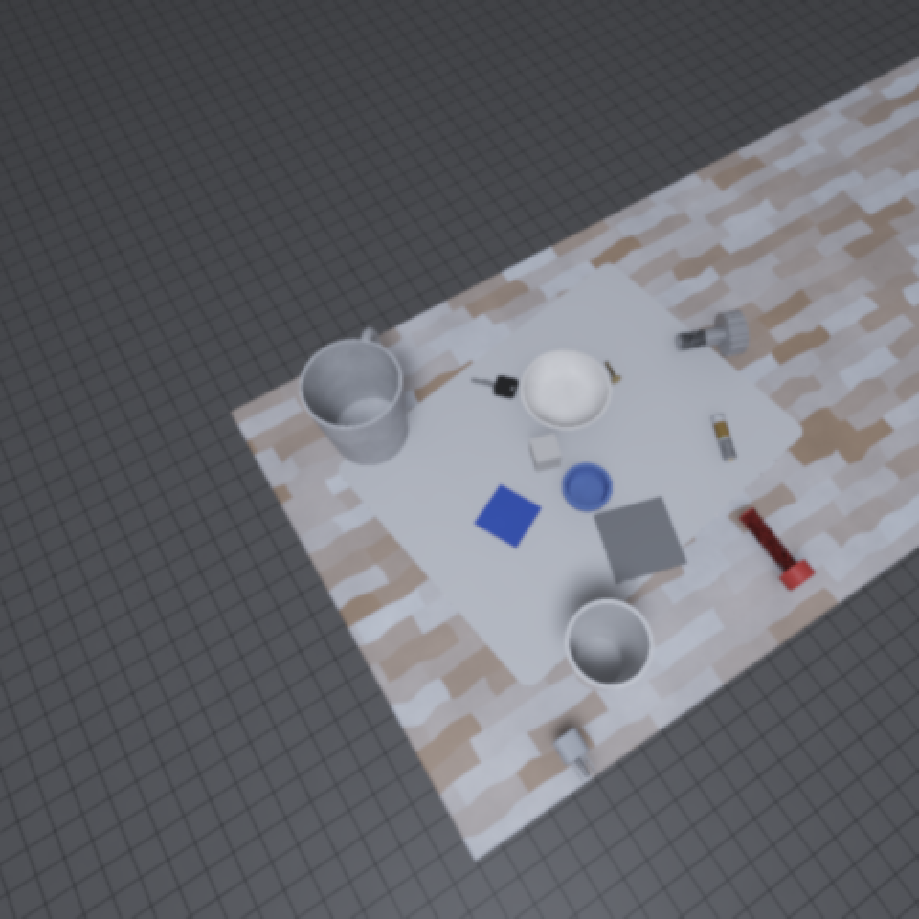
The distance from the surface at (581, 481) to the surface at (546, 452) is 2 inches.
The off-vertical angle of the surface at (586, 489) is 90°.
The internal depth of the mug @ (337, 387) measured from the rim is 4 inches.
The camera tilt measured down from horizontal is 66°.
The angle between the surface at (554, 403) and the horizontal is 2°.
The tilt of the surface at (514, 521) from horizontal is 0°.
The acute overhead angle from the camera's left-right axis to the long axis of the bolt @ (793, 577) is 59°.
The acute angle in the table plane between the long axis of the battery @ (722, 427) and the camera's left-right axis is 82°.
